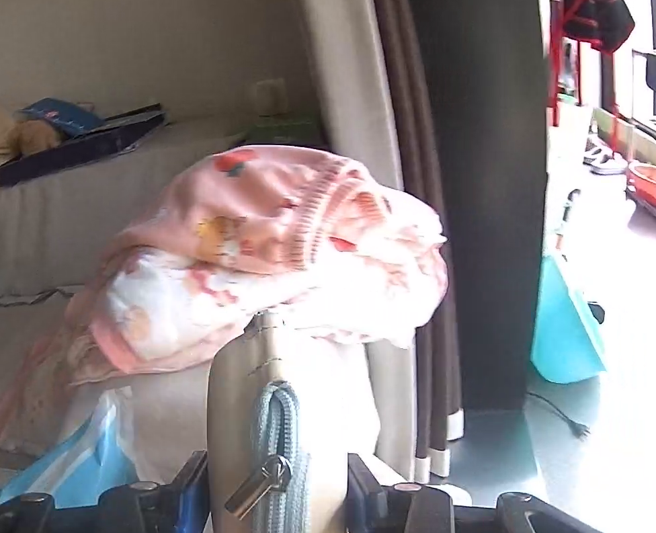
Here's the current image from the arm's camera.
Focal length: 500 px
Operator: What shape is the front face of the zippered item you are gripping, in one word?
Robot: Rectangular
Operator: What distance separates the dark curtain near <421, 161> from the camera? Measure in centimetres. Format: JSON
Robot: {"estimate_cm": 71.8}
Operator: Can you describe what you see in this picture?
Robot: My gripper is holding a pale zippered item in front of a sofa piled with printed fabric, with curtains and a dark wall panel beside it and a bright area with a turquoise container on the right.
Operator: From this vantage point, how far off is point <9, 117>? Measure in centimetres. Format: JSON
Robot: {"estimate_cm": 101.7}
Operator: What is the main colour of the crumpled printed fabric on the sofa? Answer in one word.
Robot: Pink
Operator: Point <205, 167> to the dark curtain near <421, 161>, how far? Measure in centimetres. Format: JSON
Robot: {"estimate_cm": 36.3}
